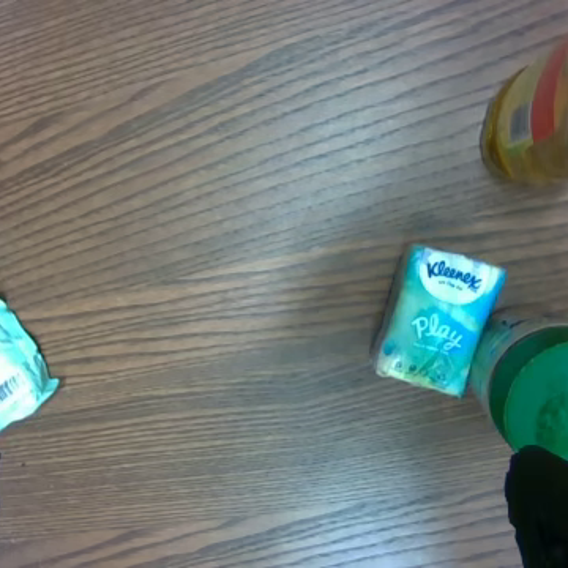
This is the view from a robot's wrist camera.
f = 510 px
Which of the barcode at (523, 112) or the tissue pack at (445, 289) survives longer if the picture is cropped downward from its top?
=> The tissue pack
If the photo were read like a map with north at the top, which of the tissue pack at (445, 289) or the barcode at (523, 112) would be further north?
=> The barcode
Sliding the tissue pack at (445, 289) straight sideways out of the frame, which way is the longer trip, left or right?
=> Left
